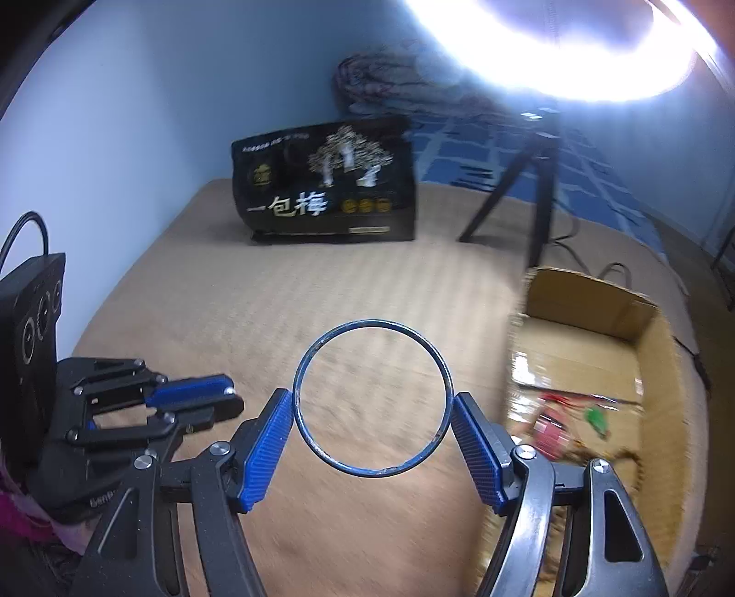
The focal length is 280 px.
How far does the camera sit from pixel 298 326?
284mm

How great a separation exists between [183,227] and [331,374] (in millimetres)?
465

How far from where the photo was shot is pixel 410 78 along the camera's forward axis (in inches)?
27.33

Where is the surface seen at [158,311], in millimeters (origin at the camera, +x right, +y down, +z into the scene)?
(-306, -11, 326)

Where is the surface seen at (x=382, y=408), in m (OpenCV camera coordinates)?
(0.010, 0.073, 0.224)

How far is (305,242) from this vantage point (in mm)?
368

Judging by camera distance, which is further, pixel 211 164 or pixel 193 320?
pixel 211 164

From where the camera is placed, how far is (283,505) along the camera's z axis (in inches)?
7.06

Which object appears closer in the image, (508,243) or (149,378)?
(149,378)

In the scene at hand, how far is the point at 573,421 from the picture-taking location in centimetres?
18.4

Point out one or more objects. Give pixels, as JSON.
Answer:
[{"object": "bangle", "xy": [371, 398]}, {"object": "cardboard box", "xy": [643, 322]}]

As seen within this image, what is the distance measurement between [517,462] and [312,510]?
0.173 m

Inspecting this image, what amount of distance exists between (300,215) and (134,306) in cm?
31.5

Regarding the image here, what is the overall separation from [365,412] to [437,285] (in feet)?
0.508

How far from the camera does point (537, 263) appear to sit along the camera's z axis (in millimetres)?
249

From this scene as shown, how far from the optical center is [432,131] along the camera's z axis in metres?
0.663

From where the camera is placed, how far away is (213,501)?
0.052m

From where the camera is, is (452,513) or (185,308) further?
(185,308)
